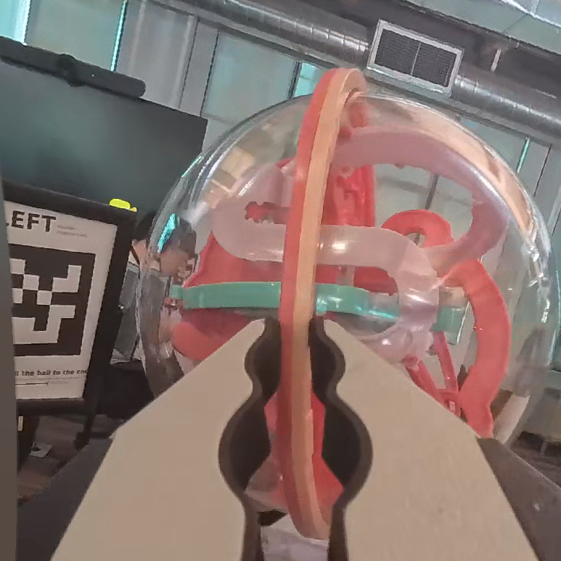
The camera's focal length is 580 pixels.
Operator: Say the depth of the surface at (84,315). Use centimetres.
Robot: ~84.8 centimetres.
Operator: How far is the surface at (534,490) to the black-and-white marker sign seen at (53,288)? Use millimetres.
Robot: ~804 millimetres.
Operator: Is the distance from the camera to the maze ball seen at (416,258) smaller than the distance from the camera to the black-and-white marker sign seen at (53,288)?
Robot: Yes.
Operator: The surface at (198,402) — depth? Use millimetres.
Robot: ~100 millimetres.
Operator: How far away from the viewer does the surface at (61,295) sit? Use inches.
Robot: ~32.2 inches.
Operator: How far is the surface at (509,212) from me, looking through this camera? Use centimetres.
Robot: ~17.2 centimetres.
